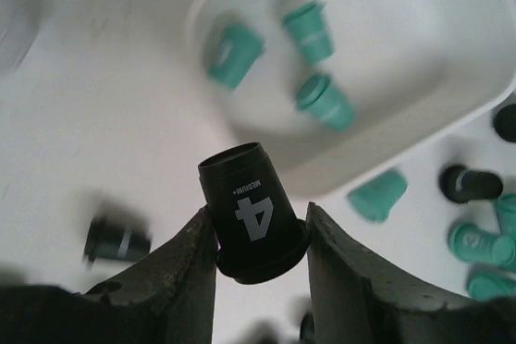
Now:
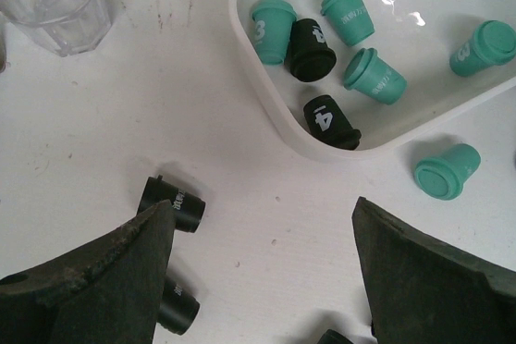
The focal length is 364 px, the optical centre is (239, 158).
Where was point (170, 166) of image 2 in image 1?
[115, 198]
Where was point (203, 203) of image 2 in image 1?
[149, 241]
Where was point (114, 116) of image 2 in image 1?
[52, 144]
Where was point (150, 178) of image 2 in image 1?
[93, 222]
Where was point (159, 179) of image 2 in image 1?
[103, 224]
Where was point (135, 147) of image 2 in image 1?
[78, 177]
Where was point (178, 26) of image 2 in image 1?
[117, 36]
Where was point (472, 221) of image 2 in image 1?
[394, 233]
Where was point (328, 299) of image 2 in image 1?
[265, 307]
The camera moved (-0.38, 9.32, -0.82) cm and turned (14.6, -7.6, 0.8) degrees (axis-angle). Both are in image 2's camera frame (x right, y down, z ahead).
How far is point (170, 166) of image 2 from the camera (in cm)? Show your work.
Match in image 1: (115, 198)
Lens distortion: small
Corrected for the turn = (115, 198) rotated by (-14.6, 7.6, -0.8) degrees = (162, 295)
Shift in y = 295 − 166 = 129 px
Pixels from centre = 295 − 158 = 137 px
Depth = (focal length × move down − pixels from centre × move ahead) / shift = (364 × 9.32 − 137 × (-0.82)) / 129 = (3392.48 − (-112.34)) / 129 = 3504.82 / 129 = 27.2 cm
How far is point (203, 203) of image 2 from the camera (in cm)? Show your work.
Match in image 1: (149, 241)
Lens distortion: small
Corrected for the turn = (149, 241) rotated by (-14.6, 7.6, -0.8) degrees = (195, 345)
Shift in y = 345 − 203 = 142 px
Pixels from centre = 345 − 158 = 187 px
Depth = (focal length × move down − pixels from centre × move ahead) / shift = (364 × 9.32 − 187 × (-0.82)) / 142 = (3392.48 − (-153.34)) / 142 = 3545.82 / 142 = 25.0 cm
